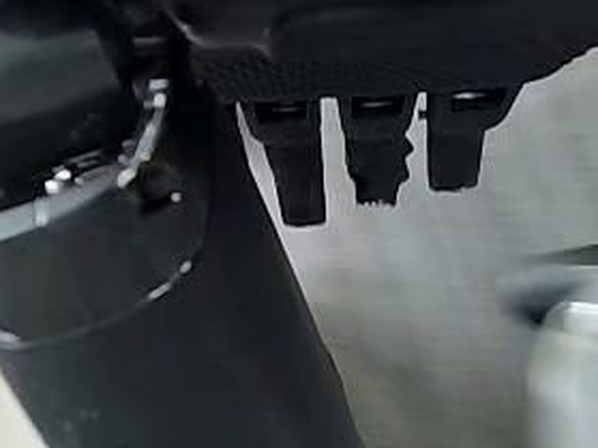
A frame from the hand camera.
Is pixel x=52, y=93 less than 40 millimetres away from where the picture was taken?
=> no
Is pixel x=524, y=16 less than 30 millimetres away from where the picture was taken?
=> no
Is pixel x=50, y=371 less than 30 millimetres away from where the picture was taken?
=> no
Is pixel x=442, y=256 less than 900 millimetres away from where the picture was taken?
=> yes
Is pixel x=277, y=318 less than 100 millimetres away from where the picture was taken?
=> yes
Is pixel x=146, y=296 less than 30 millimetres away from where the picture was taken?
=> no
